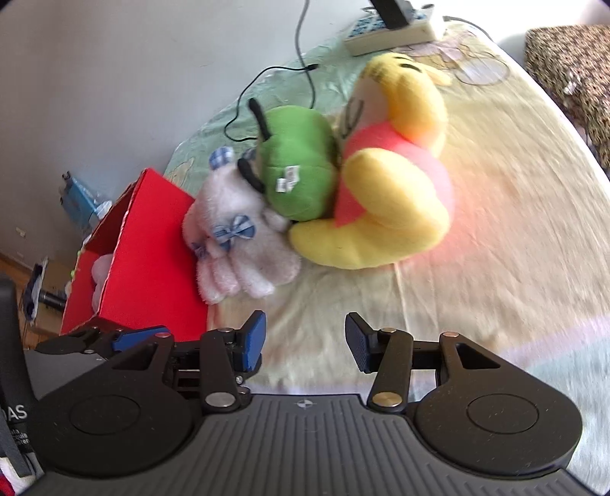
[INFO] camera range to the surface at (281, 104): 0.43 m
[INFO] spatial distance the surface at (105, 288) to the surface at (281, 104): 0.38 m
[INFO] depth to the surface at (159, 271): 0.27 m
